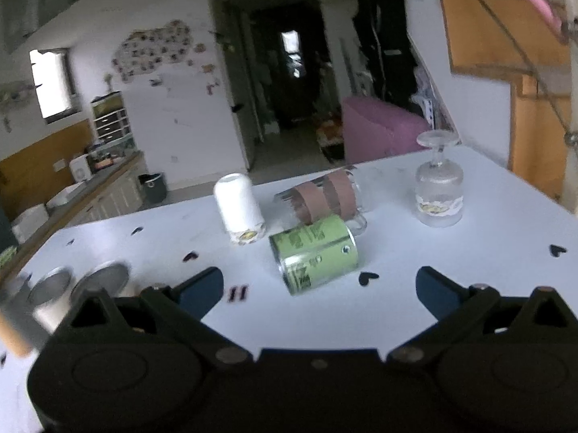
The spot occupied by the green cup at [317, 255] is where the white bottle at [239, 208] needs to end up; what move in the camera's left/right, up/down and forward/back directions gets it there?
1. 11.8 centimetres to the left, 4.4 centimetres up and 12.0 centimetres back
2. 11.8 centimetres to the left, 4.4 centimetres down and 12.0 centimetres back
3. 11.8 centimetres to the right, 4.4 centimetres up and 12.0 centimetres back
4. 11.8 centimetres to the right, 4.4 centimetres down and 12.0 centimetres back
4
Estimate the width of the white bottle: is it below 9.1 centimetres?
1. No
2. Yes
2
